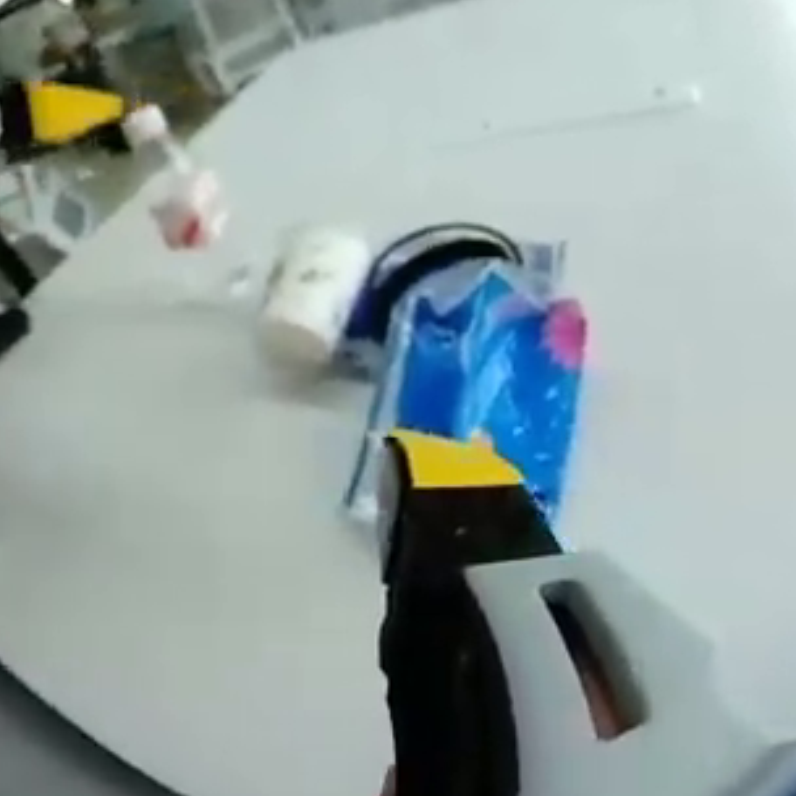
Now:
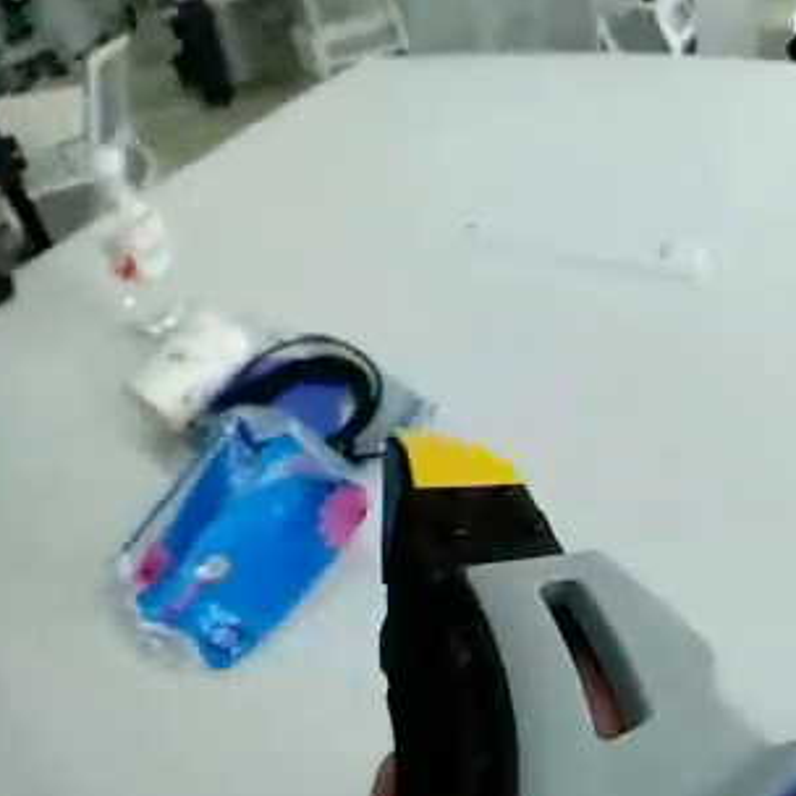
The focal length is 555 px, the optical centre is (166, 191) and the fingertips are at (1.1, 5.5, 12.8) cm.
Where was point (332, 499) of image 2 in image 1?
[550, 327]
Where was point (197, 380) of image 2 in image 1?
[338, 296]
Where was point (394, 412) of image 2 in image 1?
[531, 266]
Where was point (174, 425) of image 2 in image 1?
[327, 350]
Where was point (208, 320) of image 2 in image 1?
[326, 237]
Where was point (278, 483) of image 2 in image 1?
[496, 332]
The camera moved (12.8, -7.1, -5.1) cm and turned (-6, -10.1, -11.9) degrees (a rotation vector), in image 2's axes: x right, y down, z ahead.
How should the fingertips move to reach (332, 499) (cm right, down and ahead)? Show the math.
In image 1: (550, 327)
Lens distortion: too large to triangulate
Depth by eye ≈ 24.7 cm
Right of the camera ≈ 8.6 cm
Down from the camera ≈ 16.0 cm
From the fingertips = (right, down, depth) − fingertips = (8.6, 16.0, 24.7) − (1.1, 5.5, 12.8) = (7.5, 10.5, 11.9) cm
Between the fingers? no
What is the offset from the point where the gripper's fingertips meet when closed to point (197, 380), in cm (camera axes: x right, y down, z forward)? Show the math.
In image 1: (338, 296)
Lens distortion: small
Without the rotation = (338, 296) rotated by (6, 10.1, 11.9) degrees = (426, 287)
Disparity in x = 426 − 197 = 229 px
Pixels from centre = 426 − 166 = 260 px
Depth = (focal length × move right − pixels from centre × move ahead) ÷ disparity = (555 × 12.8 − 260 × (-5.1)) ÷ 229 = (7104 − (-1326)) ÷ 229 = 8430 ÷ 229 = 36.8 cm
Right of the camera ≈ 2.2 cm
Down from the camera ≈ 13.2 cm
From the fingertips = (right, down, depth) − fingertips = (2.2, 13.2, 36.8) − (1.1, 5.5, 12.8) = (1.1, 7.7, 24.0) cm
Between the fingers? no
